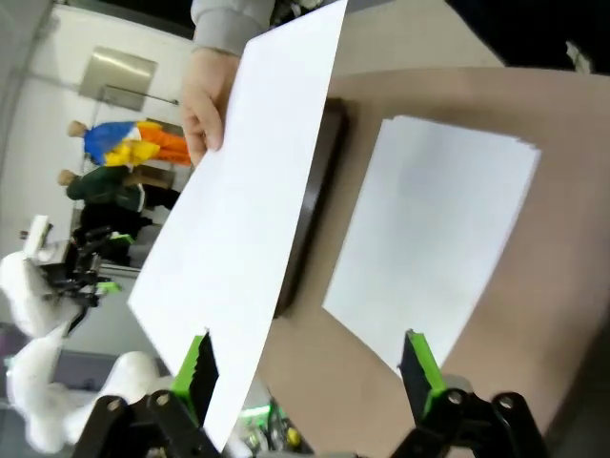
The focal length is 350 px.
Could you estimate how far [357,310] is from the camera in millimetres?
460

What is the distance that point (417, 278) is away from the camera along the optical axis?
38.7 centimetres

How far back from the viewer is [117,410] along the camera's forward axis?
0.078m

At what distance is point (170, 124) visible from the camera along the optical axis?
3.662m

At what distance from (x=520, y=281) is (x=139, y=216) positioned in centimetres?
389.0

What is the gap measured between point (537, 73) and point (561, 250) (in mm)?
188

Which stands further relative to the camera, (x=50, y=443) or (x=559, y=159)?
(x=50, y=443)

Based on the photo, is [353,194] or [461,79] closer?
[461,79]

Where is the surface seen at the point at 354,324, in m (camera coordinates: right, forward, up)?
(0.061, 0.460, -0.118)

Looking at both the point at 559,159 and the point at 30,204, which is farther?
the point at 30,204

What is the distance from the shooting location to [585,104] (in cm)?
23.6

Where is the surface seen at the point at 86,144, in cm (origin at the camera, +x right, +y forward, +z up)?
(-207.6, 266.1, 87.4)

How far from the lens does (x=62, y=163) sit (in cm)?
315.9

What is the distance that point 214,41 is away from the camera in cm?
30.1

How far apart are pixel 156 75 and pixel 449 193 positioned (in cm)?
401.6

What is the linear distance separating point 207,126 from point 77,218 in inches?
160.65

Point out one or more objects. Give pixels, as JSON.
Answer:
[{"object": "held sheet", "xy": [238, 219]}]

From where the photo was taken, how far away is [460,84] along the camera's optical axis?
365 millimetres
